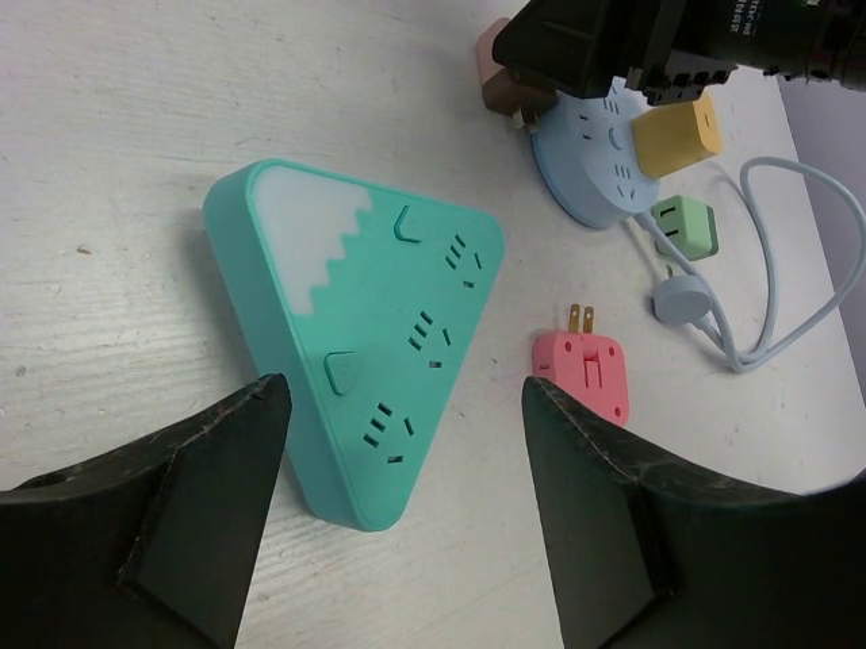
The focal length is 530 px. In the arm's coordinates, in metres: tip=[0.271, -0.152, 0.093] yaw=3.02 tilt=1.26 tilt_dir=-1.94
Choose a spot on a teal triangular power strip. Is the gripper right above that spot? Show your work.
Teal triangular power strip: pixel (367, 340)
Going straight down, the gripper lands at: (338, 405)
Offset right in the picture ≈ 0.010 m
Offset up in the picture ≈ 0.024 m
Picture right, in the arm's axes = (cos(yaw), sin(yaw)) = (cos(3.02), sin(3.02)) = (-0.993, 0.121)
Picture up, in the arm's axes = (-sin(yaw), cos(yaw)) = (-0.121, -0.993)
Move = offset right · picture right + offset up · picture up = 0.010 · (-0.993, 0.121) + 0.024 · (-0.121, -0.993) = (-0.013, -0.023) m
Target = tip + move = (0.271, -0.152) + (-0.013, -0.023) = (0.258, -0.175) m
Length of the move = √((-0.013)² + (-0.023)²) = 0.026 m
Lined up (within 0.02 m)? 0.026 ≥ 0.02, so no
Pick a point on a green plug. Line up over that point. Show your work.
Green plug: pixel (689, 225)
Going straight down, the gripper lands at: (338, 405)
Offset right in the picture ≈ 0.278 m
Offset up in the picture ≈ 0.157 m
Picture right, in the arm's axes = (cos(yaw), sin(yaw)) = (cos(3.02), sin(3.02)) = (-0.993, 0.121)
Picture up, in the arm's axes = (-sin(yaw), cos(yaw)) = (-0.121, -0.993)
Move = offset right · picture right + offset up · picture up = 0.278 · (-0.993, 0.121) + 0.157 · (-0.121, -0.993) = (-0.295, -0.122) m
Target = tip + move = (0.271, -0.152) + (-0.295, -0.122) = (-0.024, -0.274) m
Length of the move = √((-0.295)² + (-0.122)²) = 0.319 m
Lined up before the move (within 0.02 m)? 0.319 ≥ 0.02, so no
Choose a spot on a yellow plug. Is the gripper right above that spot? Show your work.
Yellow plug: pixel (677, 133)
Going straight down, the gripper lands at: (338, 405)
Offset right in the picture ≈ 0.207 m
Offset up in the picture ≈ 0.183 m
Picture right, in the arm's axes = (cos(yaw), sin(yaw)) = (cos(3.02), sin(3.02)) = (-0.993, 0.121)
Picture up, in the arm's axes = (-sin(yaw), cos(yaw)) = (-0.121, -0.993)
Move = offset right · picture right + offset up · picture up = 0.207 · (-0.993, 0.121) + 0.183 · (-0.121, -0.993) = (-0.228, -0.157) m
Target = tip + move = (0.271, -0.152) + (-0.228, -0.157) = (0.043, -0.309) m
Length of the move = √((-0.228)² + (-0.157)²) = 0.277 m
Lined up (within 0.02 m)? 0.277 ≥ 0.02, so no
